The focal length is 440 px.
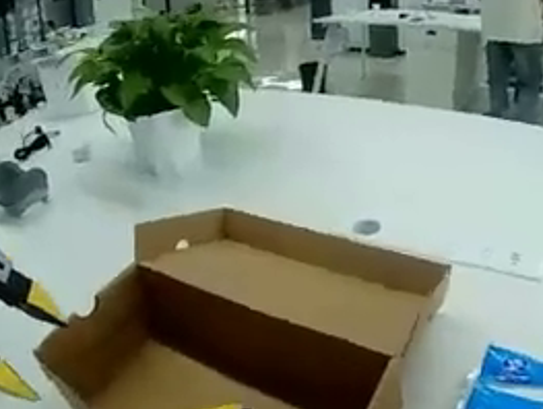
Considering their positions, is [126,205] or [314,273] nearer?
[314,273]

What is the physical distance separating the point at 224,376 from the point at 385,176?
0.47 meters

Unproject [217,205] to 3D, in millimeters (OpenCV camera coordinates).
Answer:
(-90, 1, 724)

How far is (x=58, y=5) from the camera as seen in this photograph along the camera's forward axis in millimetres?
6355

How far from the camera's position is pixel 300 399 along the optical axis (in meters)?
0.37

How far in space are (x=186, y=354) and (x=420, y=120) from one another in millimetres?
781

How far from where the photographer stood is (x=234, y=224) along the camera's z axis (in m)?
0.56

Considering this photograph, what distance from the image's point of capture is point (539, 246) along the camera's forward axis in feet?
1.67

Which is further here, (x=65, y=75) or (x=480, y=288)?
(x=65, y=75)

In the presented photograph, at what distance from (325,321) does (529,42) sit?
2.56 m

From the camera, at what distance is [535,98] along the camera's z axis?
2402 millimetres

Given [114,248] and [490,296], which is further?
[114,248]

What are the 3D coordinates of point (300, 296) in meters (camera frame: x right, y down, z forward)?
(0.027, 0.089, 0.415)

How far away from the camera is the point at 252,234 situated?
1.799ft

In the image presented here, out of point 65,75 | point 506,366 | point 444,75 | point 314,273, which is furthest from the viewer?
point 444,75

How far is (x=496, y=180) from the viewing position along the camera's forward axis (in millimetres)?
684

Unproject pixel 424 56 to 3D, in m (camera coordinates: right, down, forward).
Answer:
(1.109, -1.136, 3.010)

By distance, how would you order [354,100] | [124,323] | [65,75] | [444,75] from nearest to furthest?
[124,323] < [354,100] < [65,75] < [444,75]

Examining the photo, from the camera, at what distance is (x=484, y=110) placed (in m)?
3.07

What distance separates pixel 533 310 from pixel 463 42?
299.2cm

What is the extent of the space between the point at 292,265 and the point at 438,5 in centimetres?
551.9

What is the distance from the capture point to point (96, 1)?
6363 mm

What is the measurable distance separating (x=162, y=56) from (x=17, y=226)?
0.43 m
